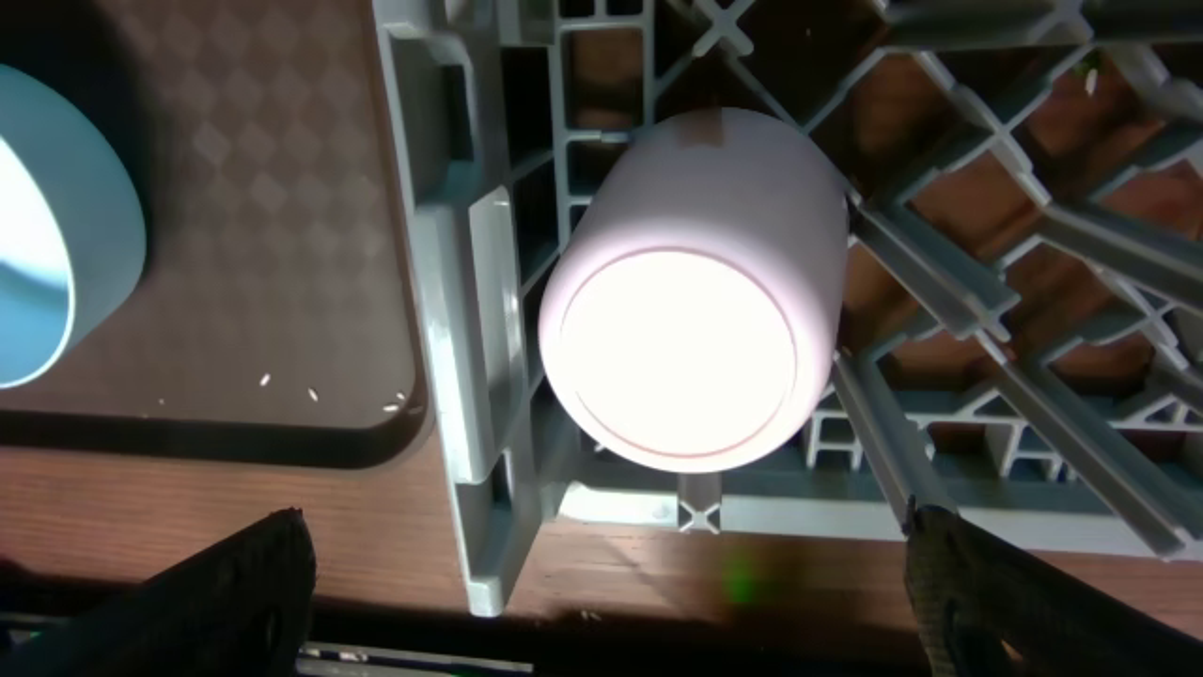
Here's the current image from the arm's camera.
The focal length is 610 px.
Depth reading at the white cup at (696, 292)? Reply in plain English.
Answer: It's 110 mm away.
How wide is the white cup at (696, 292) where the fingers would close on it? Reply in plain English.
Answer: Looks like 53 mm.
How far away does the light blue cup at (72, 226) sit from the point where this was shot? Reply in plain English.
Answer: 192 mm or so.
